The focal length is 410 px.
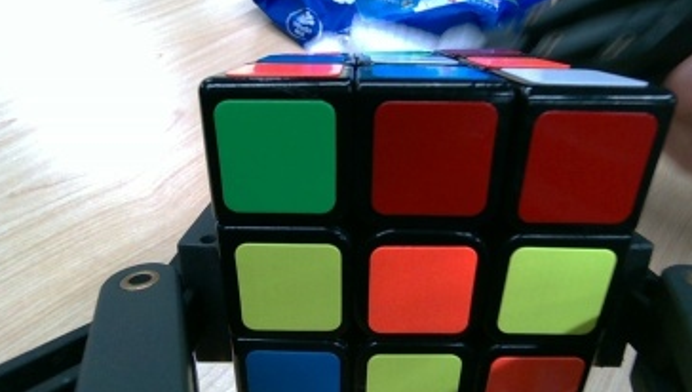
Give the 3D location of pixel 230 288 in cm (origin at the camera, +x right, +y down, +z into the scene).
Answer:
(-1.9, 1.5, 6.9)

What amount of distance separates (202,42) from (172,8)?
6.0 cm

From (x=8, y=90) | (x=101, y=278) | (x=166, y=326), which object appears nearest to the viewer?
(x=166, y=326)

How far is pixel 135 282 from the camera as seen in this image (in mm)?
76

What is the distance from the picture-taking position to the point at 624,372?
0.560 ft

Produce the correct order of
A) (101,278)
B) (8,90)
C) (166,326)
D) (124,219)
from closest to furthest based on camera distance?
1. (166,326)
2. (101,278)
3. (124,219)
4. (8,90)

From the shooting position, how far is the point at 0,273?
0.183m

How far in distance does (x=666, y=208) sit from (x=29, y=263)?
32.9 centimetres

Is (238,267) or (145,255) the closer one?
(238,267)

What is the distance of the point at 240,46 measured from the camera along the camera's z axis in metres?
0.305

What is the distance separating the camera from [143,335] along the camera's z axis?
6.1 centimetres

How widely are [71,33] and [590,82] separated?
357mm

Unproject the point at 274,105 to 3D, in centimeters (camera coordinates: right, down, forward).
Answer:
(-1.0, -1.3, 5.7)

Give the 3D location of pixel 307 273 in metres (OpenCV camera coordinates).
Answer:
(-0.006, 0.012, 0.067)

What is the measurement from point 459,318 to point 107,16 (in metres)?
0.363

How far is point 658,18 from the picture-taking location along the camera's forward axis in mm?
121

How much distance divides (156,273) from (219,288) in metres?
0.012

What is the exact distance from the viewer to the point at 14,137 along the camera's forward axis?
0.768ft

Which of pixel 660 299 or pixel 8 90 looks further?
pixel 8 90

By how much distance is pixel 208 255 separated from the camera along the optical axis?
7.8 cm

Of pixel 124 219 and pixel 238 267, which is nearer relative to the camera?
pixel 238 267

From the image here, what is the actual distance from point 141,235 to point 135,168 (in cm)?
4.5

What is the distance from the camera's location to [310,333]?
0.233 ft
